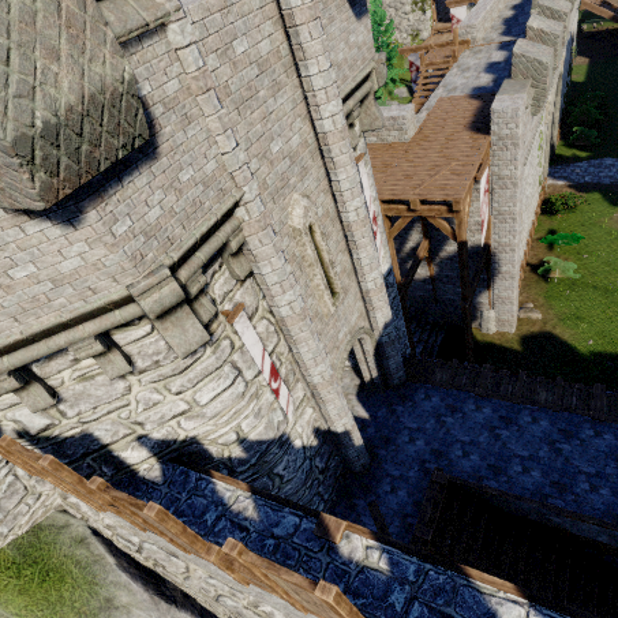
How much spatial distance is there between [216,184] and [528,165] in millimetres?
20044

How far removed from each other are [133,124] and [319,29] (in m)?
4.42

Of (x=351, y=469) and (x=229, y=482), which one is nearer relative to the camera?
(x=229, y=482)

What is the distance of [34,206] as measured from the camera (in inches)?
157

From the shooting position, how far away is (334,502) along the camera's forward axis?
1130 cm

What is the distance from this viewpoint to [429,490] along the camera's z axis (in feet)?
35.0

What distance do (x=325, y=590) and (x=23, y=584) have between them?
7.67 meters

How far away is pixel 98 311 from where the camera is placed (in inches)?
210

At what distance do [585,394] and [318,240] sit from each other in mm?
8583

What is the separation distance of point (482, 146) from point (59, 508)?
15.6 meters

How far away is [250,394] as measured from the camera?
7.85m

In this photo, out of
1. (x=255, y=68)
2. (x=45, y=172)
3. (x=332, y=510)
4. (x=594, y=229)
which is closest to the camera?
(x=45, y=172)

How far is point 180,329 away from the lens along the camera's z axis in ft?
19.6

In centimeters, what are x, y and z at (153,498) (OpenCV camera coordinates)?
(-245, 306, 719)

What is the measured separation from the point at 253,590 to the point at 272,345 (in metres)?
4.04

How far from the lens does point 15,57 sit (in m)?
3.46

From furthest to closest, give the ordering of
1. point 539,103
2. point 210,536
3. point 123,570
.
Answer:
point 539,103, point 123,570, point 210,536

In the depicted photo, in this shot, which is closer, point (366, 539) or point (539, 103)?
point (366, 539)

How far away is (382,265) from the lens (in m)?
12.2

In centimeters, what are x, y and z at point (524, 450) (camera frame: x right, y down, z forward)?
(559, 367, 1064)

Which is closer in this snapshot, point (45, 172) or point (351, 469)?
point (45, 172)

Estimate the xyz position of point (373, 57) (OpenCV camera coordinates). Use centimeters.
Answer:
(139, -524, 923)

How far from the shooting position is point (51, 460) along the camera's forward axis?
18.5 ft
